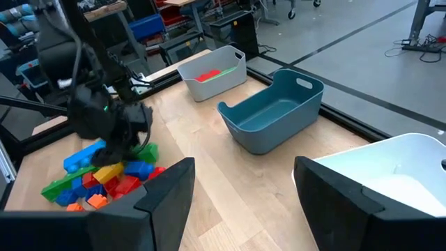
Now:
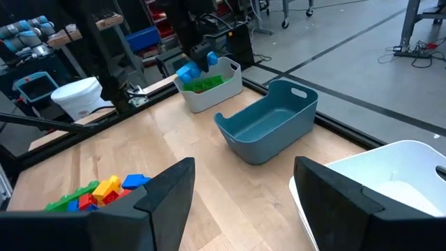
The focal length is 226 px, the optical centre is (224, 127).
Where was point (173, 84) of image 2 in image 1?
[176, 71]
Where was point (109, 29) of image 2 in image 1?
[112, 15]
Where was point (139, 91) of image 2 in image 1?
[142, 79]
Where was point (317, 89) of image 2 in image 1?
[322, 81]
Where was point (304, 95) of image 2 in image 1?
[310, 86]
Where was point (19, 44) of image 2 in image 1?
[22, 28]
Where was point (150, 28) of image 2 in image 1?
[154, 15]
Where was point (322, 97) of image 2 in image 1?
[327, 90]
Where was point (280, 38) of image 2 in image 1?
[286, 29]
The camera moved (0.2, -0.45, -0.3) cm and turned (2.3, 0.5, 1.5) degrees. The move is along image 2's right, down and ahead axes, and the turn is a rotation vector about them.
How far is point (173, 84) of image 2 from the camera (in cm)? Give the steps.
Match in image 1: (176, 71)
Lens distortion: small
With the camera's turn undone = (176, 71) rotated by (-2.3, -0.5, -1.5) degrees = (173, 82)
Parallax in y = 82 − 84 = -2 px, too small to triangulate
Depth ≈ 84.9 cm
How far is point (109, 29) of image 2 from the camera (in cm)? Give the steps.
Match in image 1: (112, 15)
Lens distortion: small
With the camera's turn undone = (112, 15) rotated by (-2.3, -0.5, -1.5) degrees = (109, 29)
Parallax in x = 109 − 109 = 0 px, too small to triangulate
Depth ≈ 281.3 cm
